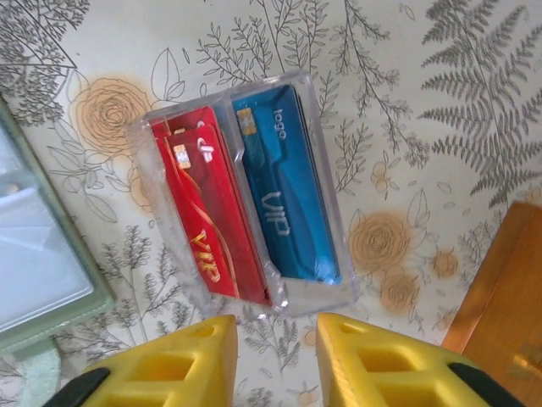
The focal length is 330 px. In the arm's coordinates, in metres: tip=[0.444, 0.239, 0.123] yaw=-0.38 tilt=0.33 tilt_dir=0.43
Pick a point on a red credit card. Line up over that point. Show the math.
Red credit card: at (202, 225)
Going straight down, the gripper lands at: (245, 257)
Error right in the picture ≈ -0.018 m
Error up in the picture ≈ 0.011 m
Picture right, in the arm's axes = (cos(yaw), sin(yaw)) = (cos(-0.38), sin(-0.38)) = (0.929, -0.371)
Picture up, in the arm's axes = (-sin(yaw), cos(yaw)) = (0.371, 0.929)
Move = error right × picture right + error up × picture up = -0.018 × (0.929, -0.371) + 0.011 × (0.371, 0.929) = (-0.013, 0.017) m
Goal = tip + move = (0.444, 0.239) + (-0.013, 0.017) = (0.431, 0.256) m
Length of the move = √((-0.013)² + 0.017²) = 0.021 m
Lined up before moving (within 0.02 m)? 0.021 ≥ 0.02, so no
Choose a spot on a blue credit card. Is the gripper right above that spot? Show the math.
Blue credit card: at (284, 195)
Going straight down, the gripper lands at: (245, 257)
Error right in the picture ≈ 0.018 m
Error up in the picture ≈ 0.028 m
Picture right, in the arm's axes = (cos(yaw), sin(yaw)) = (cos(-0.38), sin(-0.38)) = (0.929, -0.371)
Picture up, in the arm's axes = (-sin(yaw), cos(yaw)) = (0.371, 0.929)
Move = error right × picture right + error up × picture up = 0.018 × (0.929, -0.371) + 0.028 × (0.371, 0.929) = (0.027, 0.019) m
Goal = tip + move = (0.444, 0.239) + (0.027, 0.019) = (0.471, 0.258) m
Length of the move = √(0.027² + 0.019²) = 0.033 m
Lined up (within 0.02 m)? 0.033 ≥ 0.02, so no
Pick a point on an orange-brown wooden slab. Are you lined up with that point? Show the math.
Orange-brown wooden slab: at (500, 289)
Going straight down, the gripper lands at: (245, 257)
Error right in the picture ≈ 0.179 m
Error up in the picture ≈ -0.052 m
Picture right, in the arm's axes = (cos(yaw), sin(yaw)) = (cos(-0.38), sin(-0.38)) = (0.929, -0.371)
Picture up, in the arm's axes = (-sin(yaw), cos(yaw)) = (0.371, 0.929)
Move = error right × picture right + error up × picture up = 0.179 × (0.929, -0.371) + (-0.052) × (0.371, 0.929) = (0.147, -0.115) m
Goal = tip + move = (0.444, 0.239) + (0.147, -0.115) = (0.591, 0.124) m
Length of the move = √(0.147² + (-0.115)²) = 0.187 m
Lined up (within 0.02 m)? 0.187 ≥ 0.02, so no
